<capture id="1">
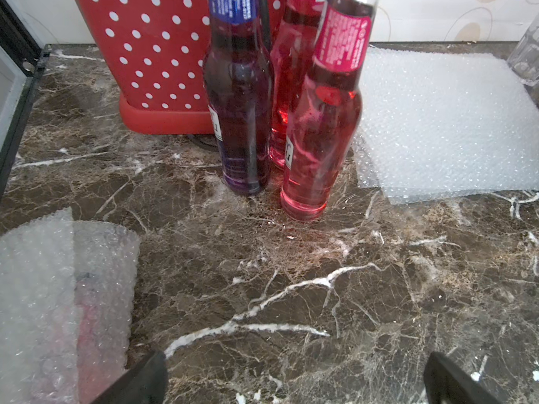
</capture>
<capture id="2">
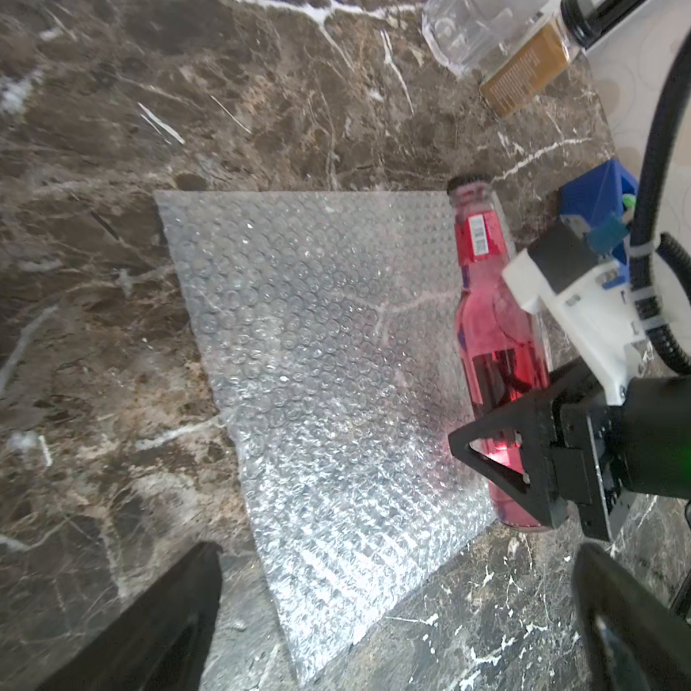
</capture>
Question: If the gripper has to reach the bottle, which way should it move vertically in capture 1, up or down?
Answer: up

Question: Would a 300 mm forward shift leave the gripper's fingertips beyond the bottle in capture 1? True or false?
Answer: true

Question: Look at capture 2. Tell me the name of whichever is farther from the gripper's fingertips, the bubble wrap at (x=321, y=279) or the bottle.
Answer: bubble wrap

